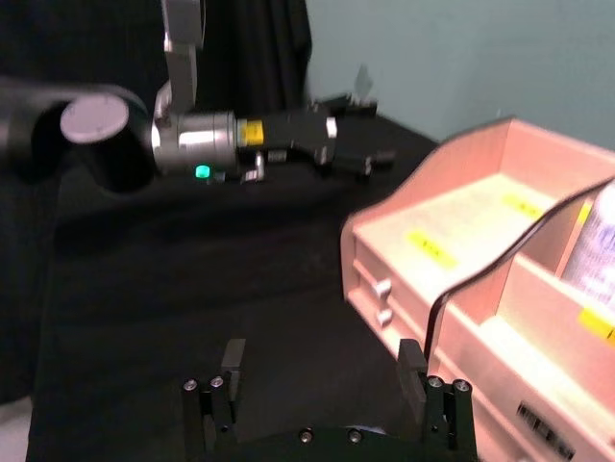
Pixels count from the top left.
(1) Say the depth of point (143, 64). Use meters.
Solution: 0.824 meters
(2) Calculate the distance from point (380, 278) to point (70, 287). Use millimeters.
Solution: 345 millimeters
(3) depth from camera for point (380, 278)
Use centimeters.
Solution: 31.2 centimeters
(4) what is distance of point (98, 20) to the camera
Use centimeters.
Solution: 74.9 centimeters
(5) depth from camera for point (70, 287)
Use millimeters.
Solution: 423 millimeters
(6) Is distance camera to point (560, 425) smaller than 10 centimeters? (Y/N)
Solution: N
